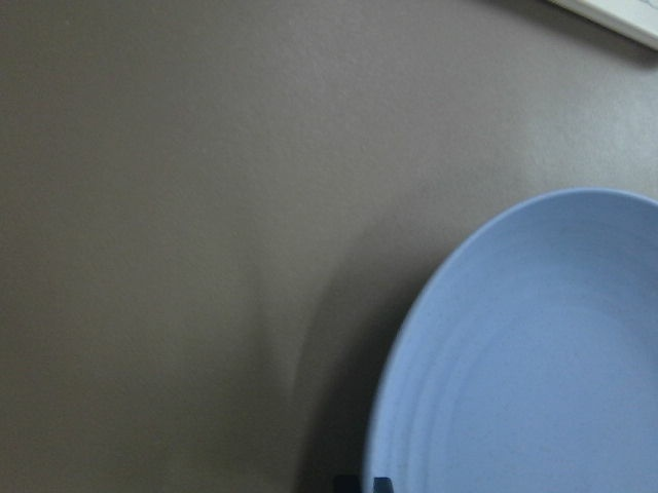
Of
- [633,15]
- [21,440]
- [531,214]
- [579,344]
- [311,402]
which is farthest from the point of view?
[633,15]

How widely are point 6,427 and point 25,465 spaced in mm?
11

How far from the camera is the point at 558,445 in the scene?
0.19 meters

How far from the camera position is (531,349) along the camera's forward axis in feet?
0.63

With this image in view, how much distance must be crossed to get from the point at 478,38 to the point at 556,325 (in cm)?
13.1

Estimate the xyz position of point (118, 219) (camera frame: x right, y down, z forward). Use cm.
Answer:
(-6.2, -0.9, 14.1)

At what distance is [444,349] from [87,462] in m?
0.12

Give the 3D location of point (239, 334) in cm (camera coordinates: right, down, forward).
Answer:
(-2.8, 2.7, 15.0)

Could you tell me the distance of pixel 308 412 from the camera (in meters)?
0.15

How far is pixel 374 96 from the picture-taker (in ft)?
0.61

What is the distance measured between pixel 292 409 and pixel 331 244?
56 millimetres

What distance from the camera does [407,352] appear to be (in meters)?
0.16

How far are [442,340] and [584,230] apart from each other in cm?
7.9

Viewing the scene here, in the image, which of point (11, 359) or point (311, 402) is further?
point (311, 402)

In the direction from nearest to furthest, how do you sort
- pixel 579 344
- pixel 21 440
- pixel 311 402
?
pixel 21 440 < pixel 311 402 < pixel 579 344

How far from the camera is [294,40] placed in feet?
0.58

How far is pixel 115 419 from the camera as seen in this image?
0.435 ft

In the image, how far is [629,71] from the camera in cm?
26.0

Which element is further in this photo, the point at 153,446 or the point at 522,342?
the point at 522,342

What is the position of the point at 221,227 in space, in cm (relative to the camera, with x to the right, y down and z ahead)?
(-3.4, -0.7, 15.3)

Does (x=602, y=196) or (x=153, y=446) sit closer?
(x=153, y=446)

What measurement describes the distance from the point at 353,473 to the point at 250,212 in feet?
0.31

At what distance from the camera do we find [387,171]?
18.3 centimetres
